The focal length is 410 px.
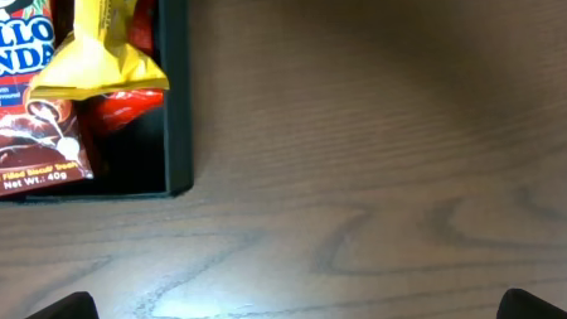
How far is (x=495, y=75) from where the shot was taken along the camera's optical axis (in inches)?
12.80

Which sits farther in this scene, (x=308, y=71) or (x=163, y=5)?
(x=308, y=71)

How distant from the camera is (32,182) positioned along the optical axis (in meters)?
0.220

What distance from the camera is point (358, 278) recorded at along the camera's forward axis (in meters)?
0.316

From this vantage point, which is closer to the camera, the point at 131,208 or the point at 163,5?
the point at 163,5

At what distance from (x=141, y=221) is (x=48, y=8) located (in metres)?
0.153

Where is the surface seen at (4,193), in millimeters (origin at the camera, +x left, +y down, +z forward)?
(147, 18, 217)

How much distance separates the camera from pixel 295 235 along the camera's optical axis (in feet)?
1.024

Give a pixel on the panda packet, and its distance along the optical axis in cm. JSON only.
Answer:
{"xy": [0, 62], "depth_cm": 20.8}

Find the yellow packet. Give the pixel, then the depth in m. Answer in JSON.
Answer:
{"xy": [98, 24], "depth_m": 0.197}

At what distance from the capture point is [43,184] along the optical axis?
0.223m

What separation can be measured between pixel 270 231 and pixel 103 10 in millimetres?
185

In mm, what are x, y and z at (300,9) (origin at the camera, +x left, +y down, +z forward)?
(-13, -113, 313)

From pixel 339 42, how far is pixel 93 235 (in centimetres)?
23.3

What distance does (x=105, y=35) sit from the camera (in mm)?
200

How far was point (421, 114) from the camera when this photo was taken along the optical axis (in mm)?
320

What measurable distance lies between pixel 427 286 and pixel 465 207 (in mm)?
70

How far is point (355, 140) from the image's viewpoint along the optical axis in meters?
0.316

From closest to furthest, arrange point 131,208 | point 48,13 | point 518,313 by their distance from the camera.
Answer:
point 518,313, point 48,13, point 131,208
